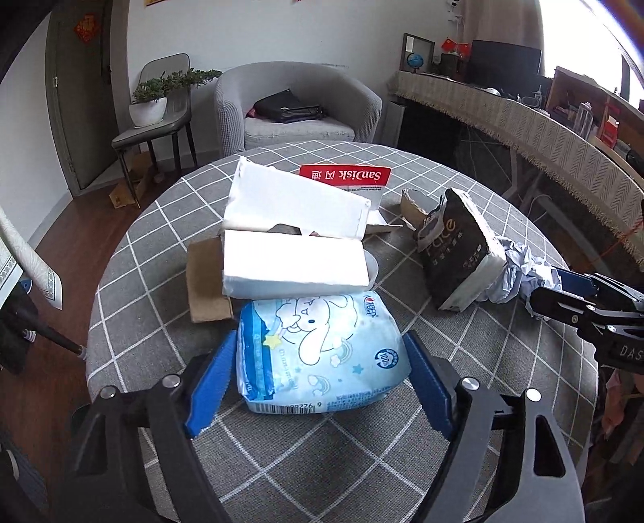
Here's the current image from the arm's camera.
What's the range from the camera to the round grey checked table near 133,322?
4.7 in.
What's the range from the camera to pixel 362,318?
4.6 in.
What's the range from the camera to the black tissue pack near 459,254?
5.1 in.
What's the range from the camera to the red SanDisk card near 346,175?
7.0 in.
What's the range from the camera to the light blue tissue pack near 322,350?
4.1 in.
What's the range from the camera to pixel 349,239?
5.3 in.
